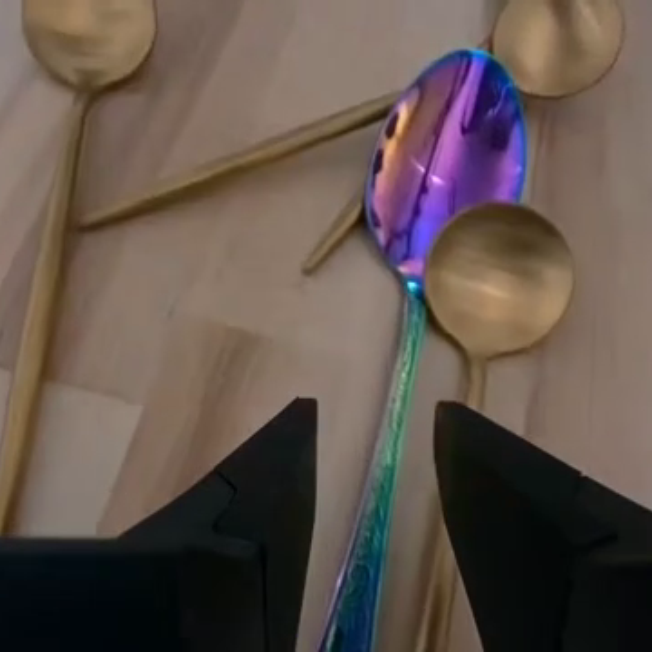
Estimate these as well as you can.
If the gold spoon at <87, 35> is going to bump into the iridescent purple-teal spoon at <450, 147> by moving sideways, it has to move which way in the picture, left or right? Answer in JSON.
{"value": "right"}
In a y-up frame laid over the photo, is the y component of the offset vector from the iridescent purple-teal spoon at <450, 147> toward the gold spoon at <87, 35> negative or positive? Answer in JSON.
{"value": "positive"}
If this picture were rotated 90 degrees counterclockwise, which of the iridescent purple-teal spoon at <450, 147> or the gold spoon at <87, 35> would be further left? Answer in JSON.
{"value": "the gold spoon"}
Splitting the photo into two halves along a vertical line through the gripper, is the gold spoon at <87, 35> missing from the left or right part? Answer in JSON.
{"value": "right"}
